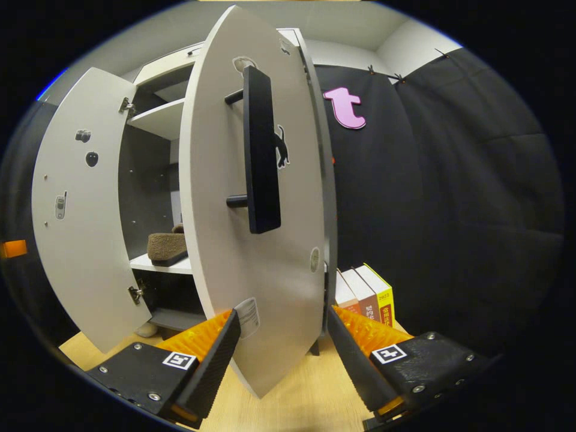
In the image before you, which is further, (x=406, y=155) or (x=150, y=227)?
(x=406, y=155)

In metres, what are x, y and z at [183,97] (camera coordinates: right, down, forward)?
(-0.392, -0.525, 0.519)

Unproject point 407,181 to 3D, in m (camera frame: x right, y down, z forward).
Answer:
(0.563, -0.185, 0.760)

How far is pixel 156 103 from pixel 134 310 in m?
0.76

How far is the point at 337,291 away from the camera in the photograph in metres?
0.40

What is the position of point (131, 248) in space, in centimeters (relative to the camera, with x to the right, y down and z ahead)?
(-43.2, 9.8, 39.2)

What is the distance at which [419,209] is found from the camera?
751 millimetres

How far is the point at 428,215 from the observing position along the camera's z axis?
2.417 ft

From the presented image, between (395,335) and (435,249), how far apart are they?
92.2cm

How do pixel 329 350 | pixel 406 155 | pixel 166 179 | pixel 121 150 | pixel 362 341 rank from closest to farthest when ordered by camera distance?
1. pixel 362 341
2. pixel 121 150
3. pixel 329 350
4. pixel 166 179
5. pixel 406 155

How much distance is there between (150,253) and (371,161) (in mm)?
897

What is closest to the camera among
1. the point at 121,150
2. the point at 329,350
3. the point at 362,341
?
the point at 362,341

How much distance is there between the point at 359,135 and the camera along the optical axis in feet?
2.56

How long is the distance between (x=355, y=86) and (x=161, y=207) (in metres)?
1.15

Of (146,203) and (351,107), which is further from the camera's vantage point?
(351,107)

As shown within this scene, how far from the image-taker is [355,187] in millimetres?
791

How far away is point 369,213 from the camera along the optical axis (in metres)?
0.79

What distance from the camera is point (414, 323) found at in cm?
74.0

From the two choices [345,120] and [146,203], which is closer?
[146,203]

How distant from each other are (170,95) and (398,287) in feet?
4.49

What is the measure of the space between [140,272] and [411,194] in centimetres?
109.4

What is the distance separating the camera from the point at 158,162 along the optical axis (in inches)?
20.94

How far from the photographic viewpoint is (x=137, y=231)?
1.406 feet
